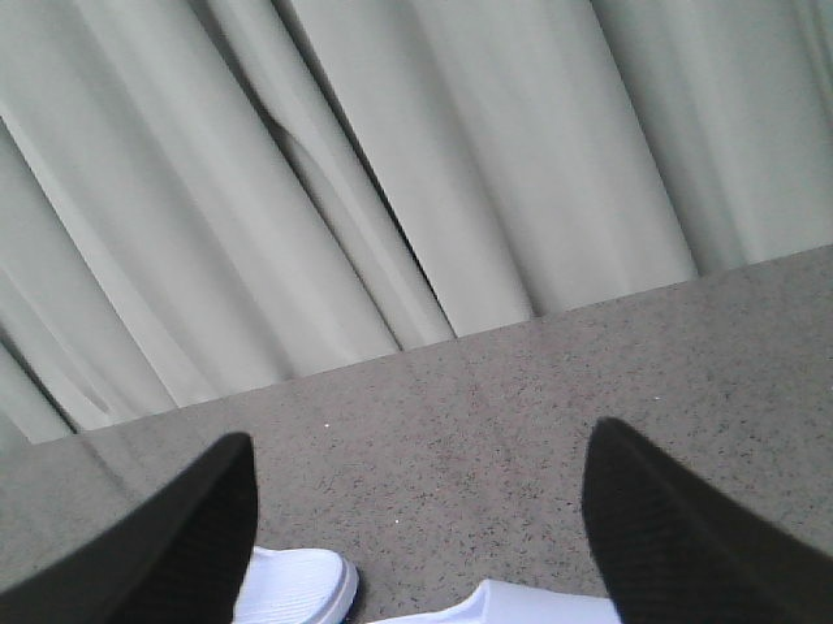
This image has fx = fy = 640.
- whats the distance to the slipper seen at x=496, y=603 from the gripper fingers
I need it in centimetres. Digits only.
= 24.7
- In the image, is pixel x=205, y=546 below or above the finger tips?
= below
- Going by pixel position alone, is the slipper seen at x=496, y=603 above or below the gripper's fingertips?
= below
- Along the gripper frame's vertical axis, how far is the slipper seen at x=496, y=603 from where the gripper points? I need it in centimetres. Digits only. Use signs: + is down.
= 19.0
